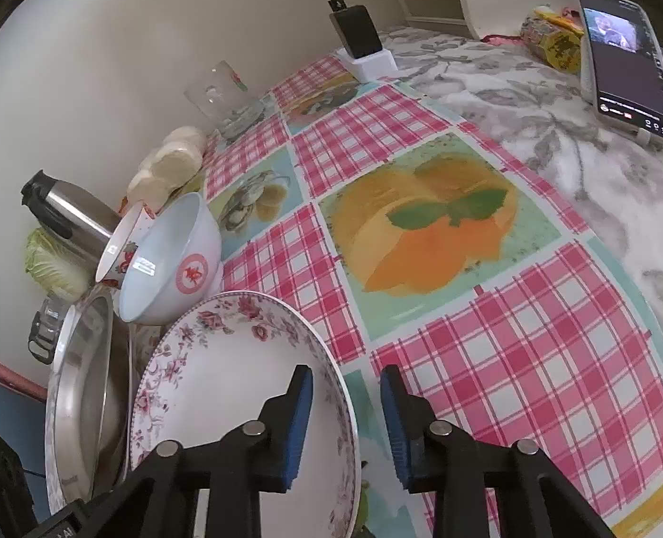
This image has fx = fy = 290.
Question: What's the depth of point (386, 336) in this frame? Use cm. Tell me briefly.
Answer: 14 cm, roughly.

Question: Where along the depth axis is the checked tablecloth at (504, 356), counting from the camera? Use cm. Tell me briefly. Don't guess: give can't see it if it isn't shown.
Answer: It's about 10 cm away.

